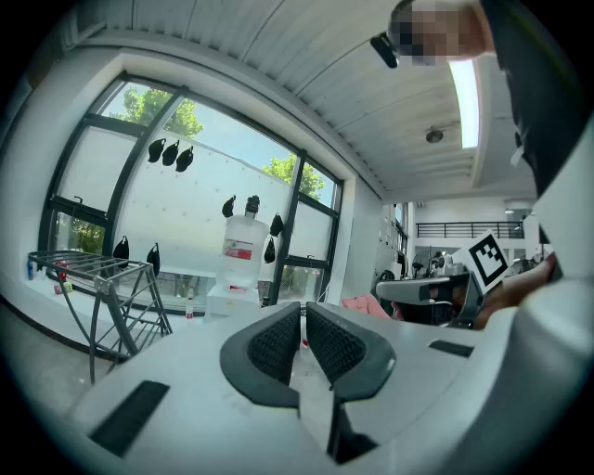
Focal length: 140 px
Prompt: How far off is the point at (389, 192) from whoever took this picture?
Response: The camera sees the point at (389, 192) at a depth of 9.3 ft.

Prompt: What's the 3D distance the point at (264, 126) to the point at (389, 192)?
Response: The direct distance between the point at (264, 126) and the point at (389, 192) works out to 9.4 ft.

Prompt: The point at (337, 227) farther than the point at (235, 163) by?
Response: The camera's distance to the point at (337, 227) is greater than its distance to the point at (235, 163) by 3.0 ft.

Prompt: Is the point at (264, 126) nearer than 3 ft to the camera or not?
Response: no

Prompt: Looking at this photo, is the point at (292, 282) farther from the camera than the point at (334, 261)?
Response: no

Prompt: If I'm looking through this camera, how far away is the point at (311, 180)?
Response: Along the camera's viewing axis, the point at (311, 180) is 6.6 ft out.

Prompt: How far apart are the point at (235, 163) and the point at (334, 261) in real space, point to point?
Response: The Euclidean distance from the point at (235, 163) to the point at (334, 261) measures 6.2 ft.

